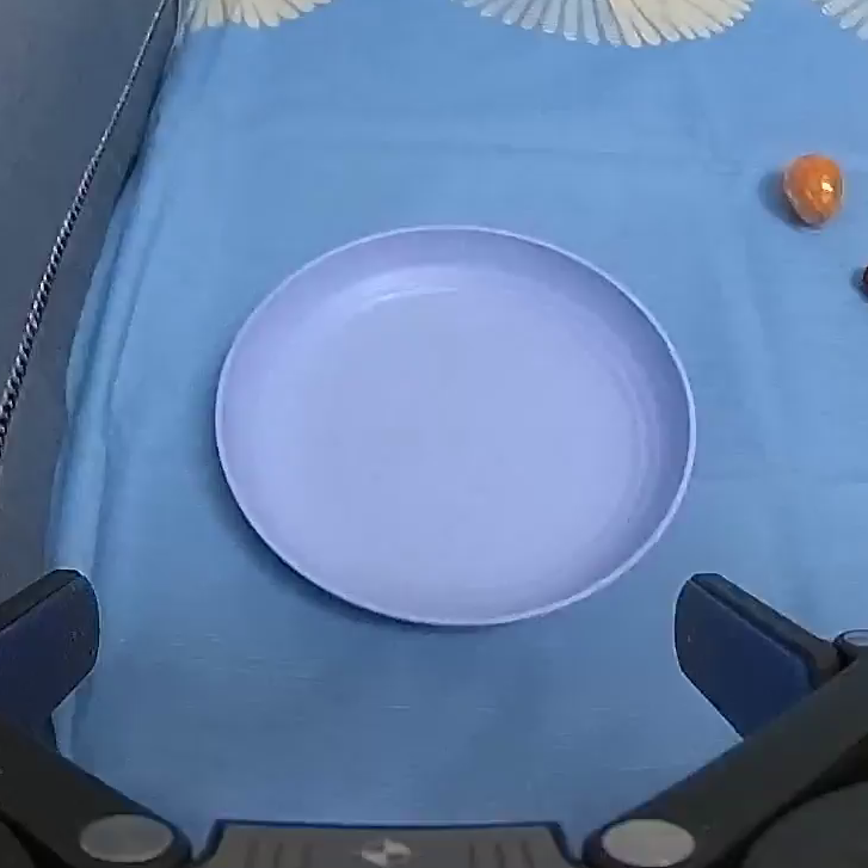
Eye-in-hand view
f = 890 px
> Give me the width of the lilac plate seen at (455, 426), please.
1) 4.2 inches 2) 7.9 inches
2
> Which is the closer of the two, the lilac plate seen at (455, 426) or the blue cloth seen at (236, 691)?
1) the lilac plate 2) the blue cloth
2
